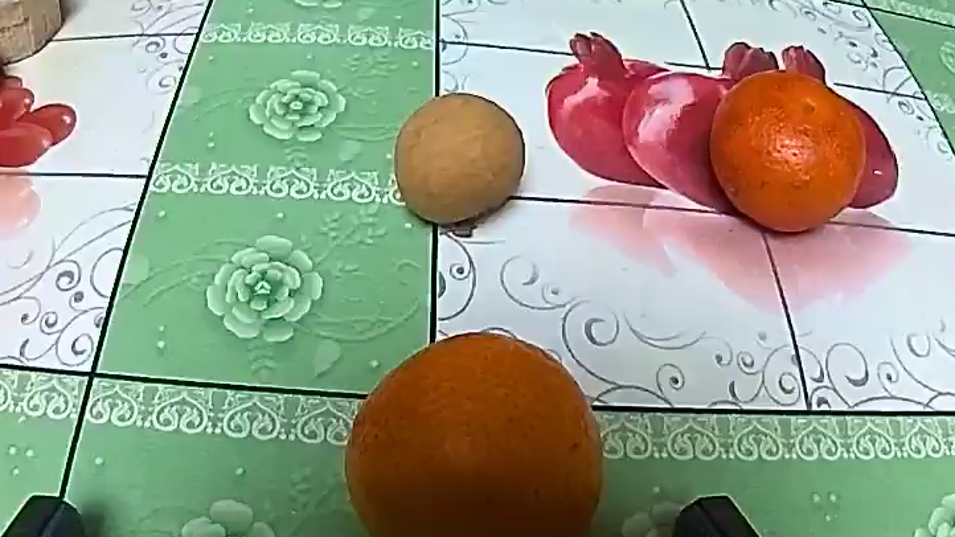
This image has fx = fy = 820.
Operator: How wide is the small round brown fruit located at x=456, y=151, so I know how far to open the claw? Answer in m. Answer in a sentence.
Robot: The breadth of the small round brown fruit located at x=456, y=151 is about 0.023 metres.
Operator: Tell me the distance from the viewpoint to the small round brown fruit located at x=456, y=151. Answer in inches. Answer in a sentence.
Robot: Seen from the camera, the small round brown fruit located at x=456, y=151 lies at a depth of 5.6 inches.
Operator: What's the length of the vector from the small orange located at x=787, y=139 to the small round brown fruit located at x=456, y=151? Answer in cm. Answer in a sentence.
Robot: The 3D distance between the small orange located at x=787, y=139 and the small round brown fruit located at x=456, y=151 comes to 6.4 centimetres.
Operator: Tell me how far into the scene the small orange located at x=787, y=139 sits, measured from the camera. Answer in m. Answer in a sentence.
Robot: From the lens, the small orange located at x=787, y=139 is about 0.138 metres away.
